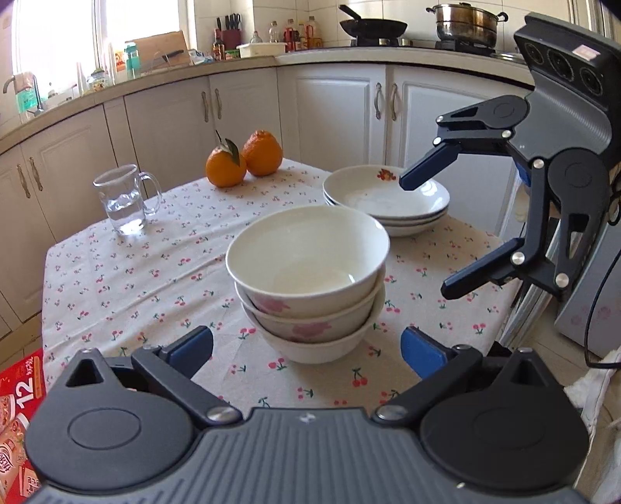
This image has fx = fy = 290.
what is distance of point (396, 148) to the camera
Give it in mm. I'd say 999 millimetres.
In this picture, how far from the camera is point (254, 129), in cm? Depth: 130.3 centimetres.
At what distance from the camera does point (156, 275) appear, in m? Roughly 0.322 metres.
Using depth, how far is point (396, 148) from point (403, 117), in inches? It's about 5.1 inches.
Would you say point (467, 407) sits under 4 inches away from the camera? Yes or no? Yes
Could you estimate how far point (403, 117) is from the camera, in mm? It's 911 millimetres away.
